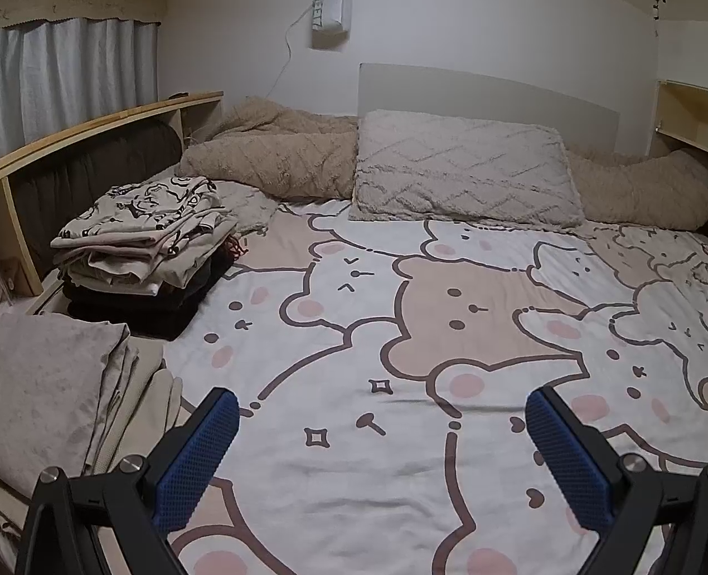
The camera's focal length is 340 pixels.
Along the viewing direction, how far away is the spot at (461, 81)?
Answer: ~1093 mm.
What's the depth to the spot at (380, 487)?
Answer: ~288 mm.
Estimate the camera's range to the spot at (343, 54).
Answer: ~1087 mm.
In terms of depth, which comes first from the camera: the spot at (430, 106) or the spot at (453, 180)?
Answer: The spot at (453, 180).
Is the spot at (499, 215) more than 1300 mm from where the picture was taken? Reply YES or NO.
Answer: NO.
